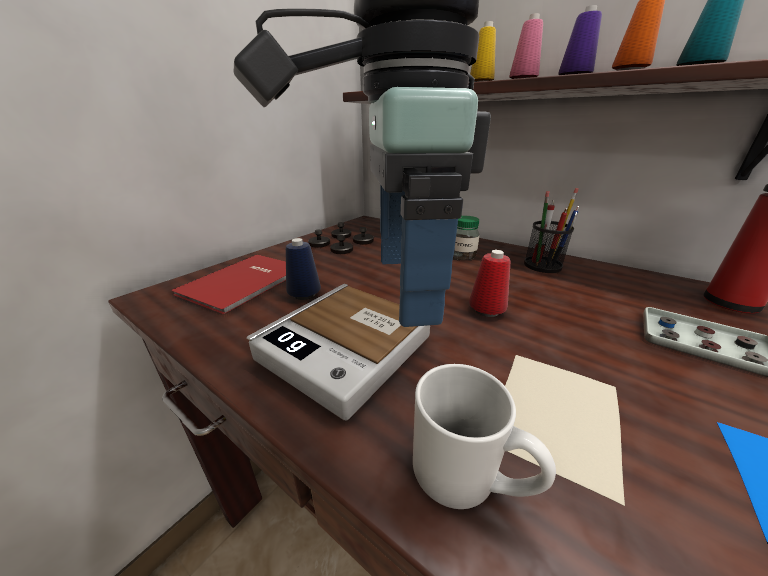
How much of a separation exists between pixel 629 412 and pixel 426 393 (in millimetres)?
258

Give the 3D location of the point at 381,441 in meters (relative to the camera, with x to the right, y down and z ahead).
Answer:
(-0.003, 0.161, 0.318)

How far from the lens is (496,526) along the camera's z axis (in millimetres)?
250

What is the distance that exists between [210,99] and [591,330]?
0.867m

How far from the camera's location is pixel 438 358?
432 millimetres

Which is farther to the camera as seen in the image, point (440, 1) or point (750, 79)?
point (750, 79)

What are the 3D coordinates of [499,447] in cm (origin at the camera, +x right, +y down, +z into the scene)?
(8.5, 11.8, 22.5)

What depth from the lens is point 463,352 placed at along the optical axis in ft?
1.455

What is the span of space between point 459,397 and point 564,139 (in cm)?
73.0

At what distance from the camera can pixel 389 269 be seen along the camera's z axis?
702 mm

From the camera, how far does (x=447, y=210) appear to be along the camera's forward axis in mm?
161

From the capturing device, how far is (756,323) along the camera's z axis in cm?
50.9

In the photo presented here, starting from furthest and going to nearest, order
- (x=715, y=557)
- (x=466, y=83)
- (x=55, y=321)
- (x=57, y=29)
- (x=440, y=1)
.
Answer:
(x=55, y=321) > (x=57, y=29) > (x=715, y=557) > (x=466, y=83) > (x=440, y=1)

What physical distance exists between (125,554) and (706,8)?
1.639 metres

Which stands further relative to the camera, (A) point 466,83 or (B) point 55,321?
(B) point 55,321

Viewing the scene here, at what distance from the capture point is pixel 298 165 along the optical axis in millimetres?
878

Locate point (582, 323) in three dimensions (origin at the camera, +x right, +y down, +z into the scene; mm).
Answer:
(332, 59, 509)

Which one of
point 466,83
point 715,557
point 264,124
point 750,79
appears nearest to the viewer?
point 466,83

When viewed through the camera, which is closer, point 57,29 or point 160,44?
point 57,29

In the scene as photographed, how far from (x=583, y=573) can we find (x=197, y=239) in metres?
0.824

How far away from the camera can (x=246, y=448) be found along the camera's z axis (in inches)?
17.46

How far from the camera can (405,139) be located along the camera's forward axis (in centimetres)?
15.6

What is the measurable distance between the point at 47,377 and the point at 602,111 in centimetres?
124.3
